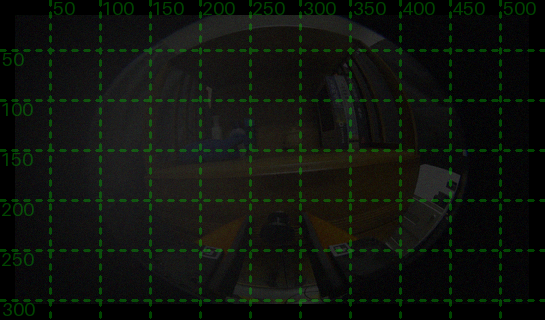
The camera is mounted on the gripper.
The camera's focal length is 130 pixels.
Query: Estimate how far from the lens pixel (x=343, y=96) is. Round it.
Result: 29 cm
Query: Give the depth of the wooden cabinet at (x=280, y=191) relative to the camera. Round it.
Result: 17 cm
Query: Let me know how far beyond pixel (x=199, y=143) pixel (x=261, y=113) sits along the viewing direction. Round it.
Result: 20 cm
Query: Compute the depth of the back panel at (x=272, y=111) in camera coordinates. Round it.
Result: 51 cm
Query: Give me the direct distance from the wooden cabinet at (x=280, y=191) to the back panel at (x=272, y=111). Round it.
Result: 46 cm
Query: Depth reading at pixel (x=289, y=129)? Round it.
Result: 52 cm
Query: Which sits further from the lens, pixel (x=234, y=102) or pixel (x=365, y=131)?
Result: pixel (x=234, y=102)
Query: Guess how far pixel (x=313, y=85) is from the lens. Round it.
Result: 48 cm
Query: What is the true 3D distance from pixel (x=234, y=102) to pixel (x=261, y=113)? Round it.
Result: 15 cm
